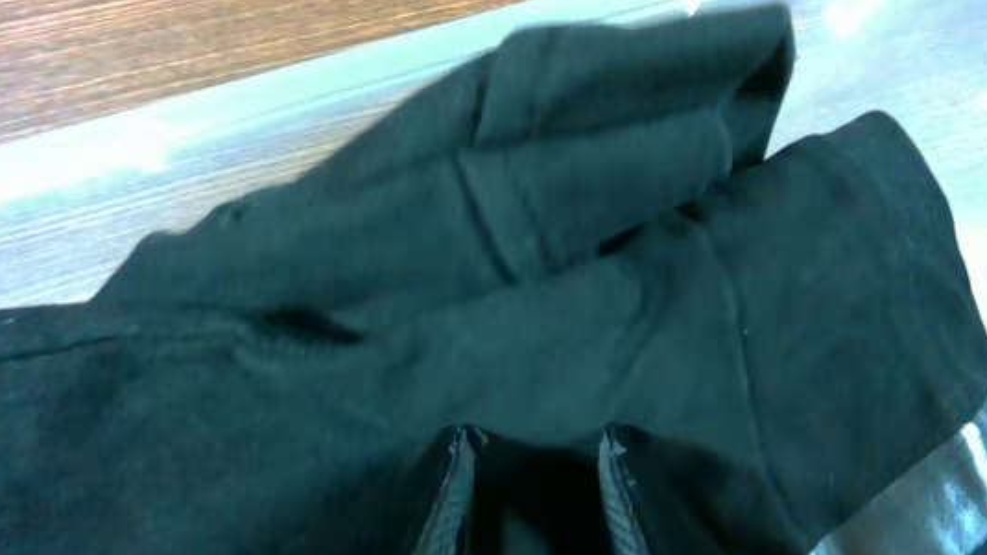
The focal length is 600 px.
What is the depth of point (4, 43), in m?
0.219
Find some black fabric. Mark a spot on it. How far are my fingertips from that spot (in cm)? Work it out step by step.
Where the fingertips would meet: pixel (537, 456), depth ~ 9.5 cm
Black fabric: pixel (547, 271), depth ~ 21.3 cm
Forward = object depth - fingertip depth = 21.3 - 9.5 = 11.8 cm
Right of the fingertips ~ 0.2 cm
Down from the fingertips ~ -2.4 cm
Straight-line distance = sqrt(forward**2 + right**2 + down**2) = sqrt(11.8**2 + 0.2**2 + (-2.4)**2) = 12.0 cm
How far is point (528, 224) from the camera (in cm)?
21.1
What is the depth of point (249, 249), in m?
0.204
